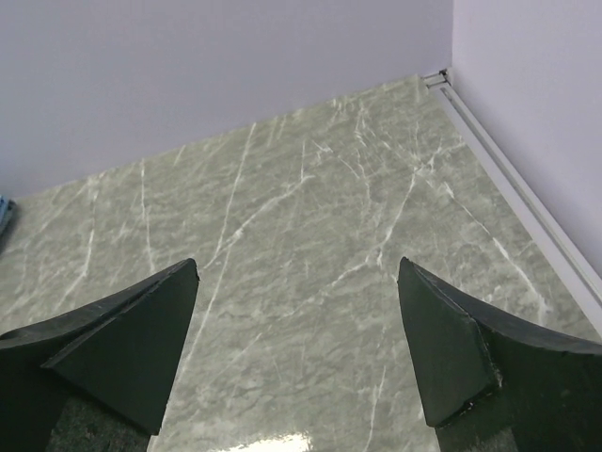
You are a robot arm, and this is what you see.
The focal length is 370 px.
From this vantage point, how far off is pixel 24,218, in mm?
724 mm
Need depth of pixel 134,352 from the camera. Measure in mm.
98 mm
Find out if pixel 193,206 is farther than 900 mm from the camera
No
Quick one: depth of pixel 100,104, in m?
0.661 m
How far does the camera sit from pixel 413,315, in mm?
127 mm
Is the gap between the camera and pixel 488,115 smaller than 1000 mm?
Yes
